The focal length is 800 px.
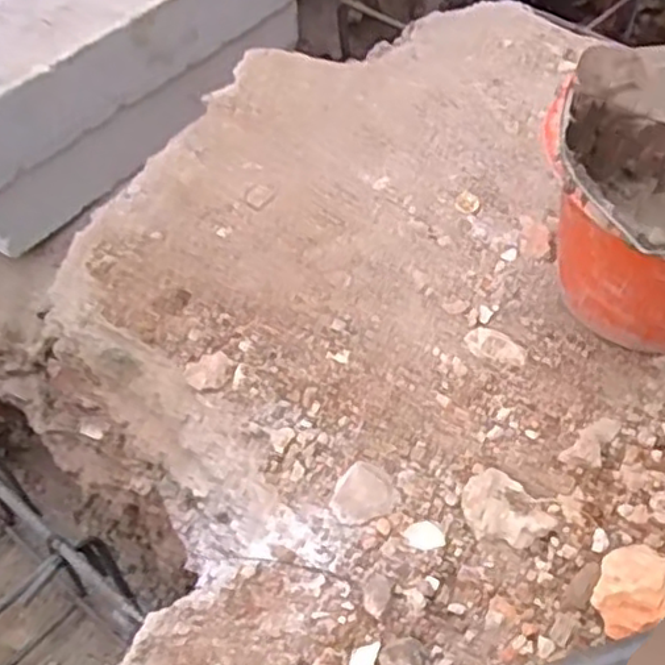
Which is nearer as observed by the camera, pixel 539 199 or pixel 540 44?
pixel 539 199

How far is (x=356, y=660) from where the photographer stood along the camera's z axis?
0.524m

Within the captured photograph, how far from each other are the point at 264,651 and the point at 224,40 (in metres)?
0.862

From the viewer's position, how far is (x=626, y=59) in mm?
525

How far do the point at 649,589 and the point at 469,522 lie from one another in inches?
5.47

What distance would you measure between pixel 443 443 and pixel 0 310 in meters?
0.682

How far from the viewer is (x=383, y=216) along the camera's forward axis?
802 millimetres

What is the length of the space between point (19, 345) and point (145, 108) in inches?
13.78

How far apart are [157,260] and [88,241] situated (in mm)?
90

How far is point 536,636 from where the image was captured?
0.528 m

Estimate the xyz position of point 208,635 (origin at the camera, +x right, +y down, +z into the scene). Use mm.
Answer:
(-85, 210, 549)

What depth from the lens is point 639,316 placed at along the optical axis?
634 millimetres

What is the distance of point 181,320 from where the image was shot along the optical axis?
2.383 ft

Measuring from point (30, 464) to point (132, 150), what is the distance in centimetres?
63.5

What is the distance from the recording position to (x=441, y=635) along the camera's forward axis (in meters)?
0.543

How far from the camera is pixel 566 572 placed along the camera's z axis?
0.558 metres

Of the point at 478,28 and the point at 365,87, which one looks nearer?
the point at 365,87

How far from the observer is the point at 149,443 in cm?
78.6

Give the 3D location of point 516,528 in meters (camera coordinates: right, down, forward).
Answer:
(0.138, 0.147, 0.579)

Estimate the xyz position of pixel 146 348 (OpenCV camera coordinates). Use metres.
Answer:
(-0.160, 0.016, 0.725)

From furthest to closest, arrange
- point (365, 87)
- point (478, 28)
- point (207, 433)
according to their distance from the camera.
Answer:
point (478, 28) → point (365, 87) → point (207, 433)

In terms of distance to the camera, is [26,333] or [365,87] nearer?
[365,87]

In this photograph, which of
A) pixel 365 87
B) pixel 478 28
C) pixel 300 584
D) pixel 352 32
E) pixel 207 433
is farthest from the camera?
pixel 352 32
